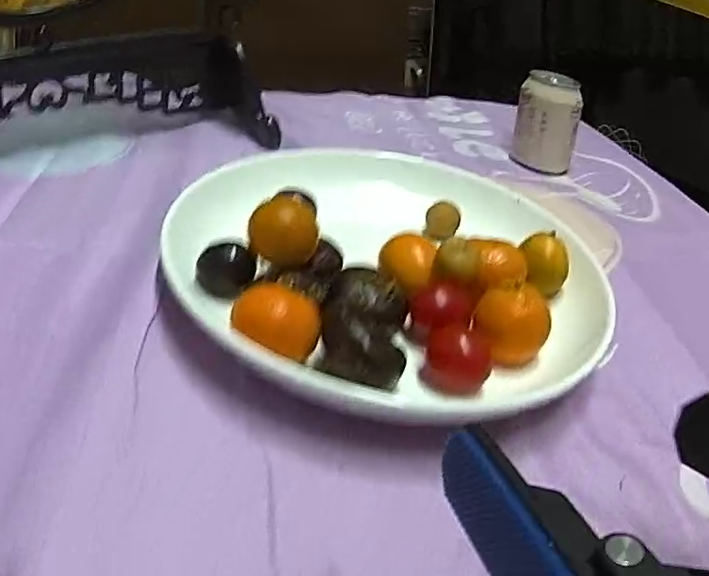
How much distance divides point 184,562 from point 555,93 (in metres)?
0.501

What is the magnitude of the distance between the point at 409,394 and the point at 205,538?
11.2cm

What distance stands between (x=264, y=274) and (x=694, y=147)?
148.0 centimetres

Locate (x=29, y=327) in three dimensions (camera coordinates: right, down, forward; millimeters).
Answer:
(-164, 22, 262)

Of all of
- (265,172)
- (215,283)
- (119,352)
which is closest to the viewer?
(119,352)

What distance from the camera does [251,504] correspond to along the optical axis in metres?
0.208

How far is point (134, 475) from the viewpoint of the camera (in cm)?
20.5

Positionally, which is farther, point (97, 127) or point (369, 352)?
point (97, 127)

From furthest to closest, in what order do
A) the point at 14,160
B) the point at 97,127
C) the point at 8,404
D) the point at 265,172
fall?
the point at 97,127, the point at 14,160, the point at 265,172, the point at 8,404

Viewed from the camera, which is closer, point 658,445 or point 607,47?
point 658,445

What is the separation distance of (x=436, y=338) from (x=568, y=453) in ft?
0.281

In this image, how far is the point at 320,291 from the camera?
0.280 meters

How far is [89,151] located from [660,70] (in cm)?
132.2

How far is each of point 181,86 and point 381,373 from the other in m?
0.389

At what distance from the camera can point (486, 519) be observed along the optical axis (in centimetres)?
10.1

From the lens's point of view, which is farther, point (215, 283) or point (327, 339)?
point (215, 283)

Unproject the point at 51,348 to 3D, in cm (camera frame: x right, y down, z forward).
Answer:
(-14.5, 3.1, 25.2)

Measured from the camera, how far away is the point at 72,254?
324 mm

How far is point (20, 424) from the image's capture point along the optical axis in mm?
211

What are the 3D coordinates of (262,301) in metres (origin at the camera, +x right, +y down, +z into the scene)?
(-0.038, 0.006, 0.235)

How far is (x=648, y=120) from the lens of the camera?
128.0 cm

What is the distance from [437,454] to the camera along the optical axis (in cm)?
24.4

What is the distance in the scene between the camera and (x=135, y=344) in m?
0.266
